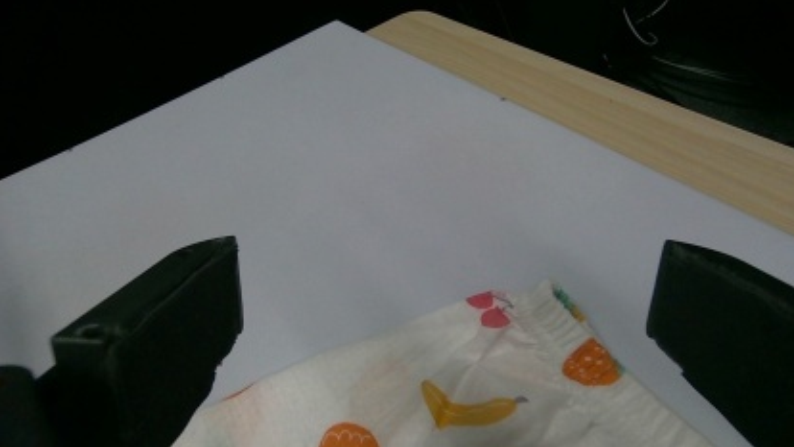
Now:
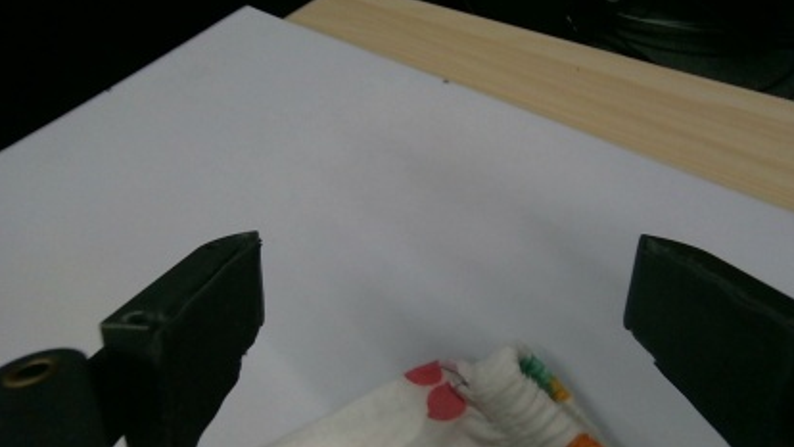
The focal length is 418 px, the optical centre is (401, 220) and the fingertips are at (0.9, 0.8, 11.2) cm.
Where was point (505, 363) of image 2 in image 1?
[543, 288]
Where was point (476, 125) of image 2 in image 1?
[526, 136]
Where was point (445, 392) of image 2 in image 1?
[494, 313]
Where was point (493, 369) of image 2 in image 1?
[534, 292]
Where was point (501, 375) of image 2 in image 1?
[540, 296]
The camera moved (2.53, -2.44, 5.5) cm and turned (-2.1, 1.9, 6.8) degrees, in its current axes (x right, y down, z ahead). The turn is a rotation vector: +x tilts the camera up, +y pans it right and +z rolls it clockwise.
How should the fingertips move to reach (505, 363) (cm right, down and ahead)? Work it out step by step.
Same point in image 1: (543, 288)
Lens distortion: small
Corrected for the turn = (543, 288) rotated by (2.1, -1.9, -6.8) degrees = (533, 256)
Disparity in y = 256 − 363 = -107 px
Pixels from centre = 256 − 220 = 36 px
Depth = (focal length × move down − pixels from centre × move ahead) ÷ disparity = (418 × (-2.44) − 36 × 5.5) ÷ (-107) = (-1019.92 − 198) ÷ (-107) = -1217.92 ÷ (-107) = 11.4 cm
Right of the camera = (x − centre x) × depth ÷ focal length = (505 − 401) × 11.4 ÷ 418 = 2.8 cm
Down from the camera = (y − centre y) × depth ÷ focal length = (363 − 220) × 11.4 ÷ 418 = 3.9 cm
Offset = (right, down, depth) − fingertips = (2.8, 3.9, 11.4) − (0.9, 0.8, 11.2) = (1.9, 3.1, 0.2) cm
Would closing now pinch that exact spot? no
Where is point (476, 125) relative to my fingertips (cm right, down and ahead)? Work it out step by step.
Same point in image 1: (526, 136)
Lens distortion: small
Corrected for the turn = (526, 136) rotated by (2.1, -1.9, -6.8) degrees = (500, 107)
Disparity in x = 500 − 476 = 24 px
Pixels from centre = 500 − 401 = 99 px
Depth = (focal length × move right − pixels from centre × move ahead) ÷ disparity = (418 × 2.53 − 99 × 5.5) ÷ 24 = (1057.54 − 544.5) ÷ 24 = 513.04 ÷ 24 = 21.4 cm
Right of the camera = (x − centre x) × depth ÷ focal length = (476 − 401) × 21.4 ÷ 418 = 3.8 cm
Down from the camera = (y − centre y) × depth ÷ focal length = (125 − 220) × 21.4 ÷ 418 = -4.9 cm
Offset = (right, down, depth) − fingertips = (3.8, -4.9, 21.4) − (0.9, 0.8, 11.2) = (2.9, -5.7, 10.2) cm
Would closing now pinch that exact spot? no
